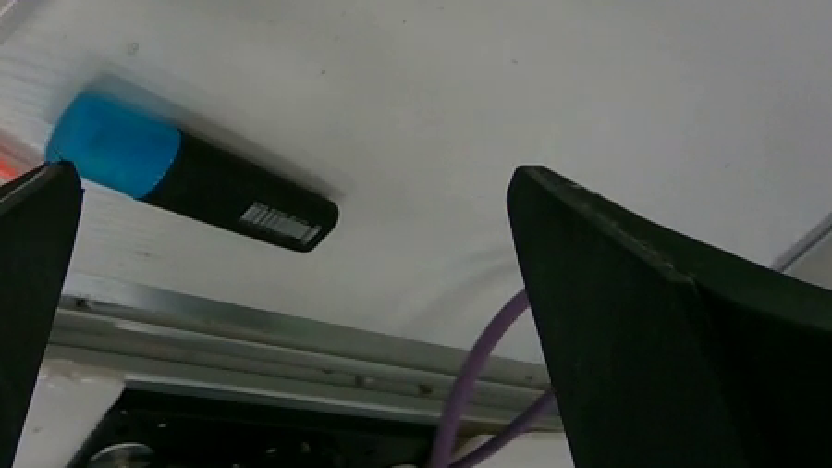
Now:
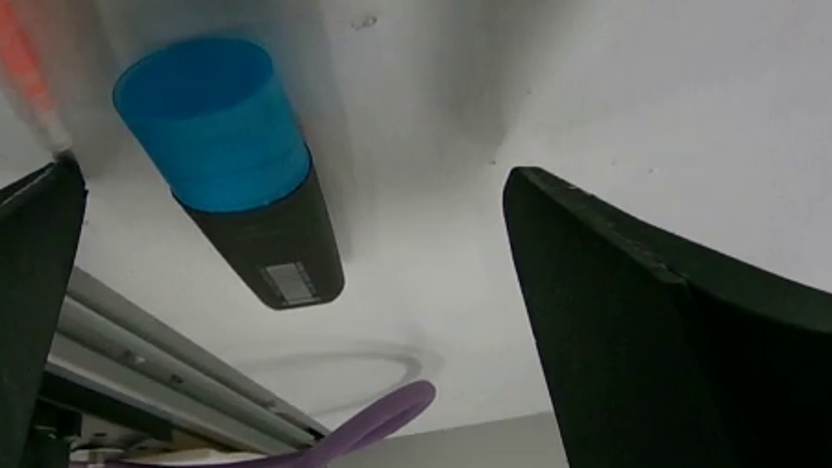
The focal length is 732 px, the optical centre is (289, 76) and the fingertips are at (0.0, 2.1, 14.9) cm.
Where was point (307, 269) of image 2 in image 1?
[272, 205]
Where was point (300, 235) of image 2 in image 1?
[226, 183]
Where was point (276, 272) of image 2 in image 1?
[254, 218]
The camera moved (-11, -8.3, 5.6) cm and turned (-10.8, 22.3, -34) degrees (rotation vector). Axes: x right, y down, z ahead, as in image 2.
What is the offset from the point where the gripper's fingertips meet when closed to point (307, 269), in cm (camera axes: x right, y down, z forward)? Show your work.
Match in image 1: (272, 205)
Lens distortion: small
Corrected for the turn = (272, 205) rotated by (10.8, -22.3, 34) degrees = (-49, -45)
Shift in x = -49 - 307 = -356 px
Pixels from centre = -49 - 289 = -338 px
Depth = (focal length * move right - pixels from centre * move ahead) / shift = (732 * (-11) - (-338) * 5.6) / (-356) = (-8052 - (-1892.8)) / (-356) = -6159.2 / (-356) = 17.3 cm
Right of the camera = (x - centre x) * depth / focal length = (307 - 289) * 17.3 / 732 = 0.4 cm
Down from the camera = (y - centre y) * depth / focal length = (269 - 76) * 17.3 / 732 = 4.6 cm
Offset = (right, down, depth) - fingertips = (0.4, 4.6, 17.3) - (0.0, 2.1, 14.9) = (0.4, 2.5, 2.4) cm
Is that point where the fingertips would close? no
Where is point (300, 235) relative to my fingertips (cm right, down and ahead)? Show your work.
Match in image 1: (226, 183)
Lens distortion: small
Corrected for the turn = (226, 183) rotated by (10.8, -22.3, 34) degrees = (-85, -95)
Shift in x = -85 - 300 = -385 px
Pixels from centre = -85 - 289 = -374 px
Depth = (focal length * move right - pixels from centre * move ahead) / shift = (732 * (-11) - (-374) * 5.6) / (-385) = (-8052 - (-2094.4)) / (-385) = -5957.6 / (-385) = 15.5 cm
Right of the camera = (x - centre x) * depth / focal length = (300 - 289) * 15.5 / 732 = 0.2 cm
Down from the camera = (y - centre y) * depth / focal length = (235 - 76) * 15.5 / 732 = 3.4 cm
Offset = (right, down, depth) - fingertips = (0.2, 3.4, 15.5) - (0.0, 2.1, 14.9) = (0.2, 1.3, 0.6) cm
Is that point where the fingertips would close? maybe
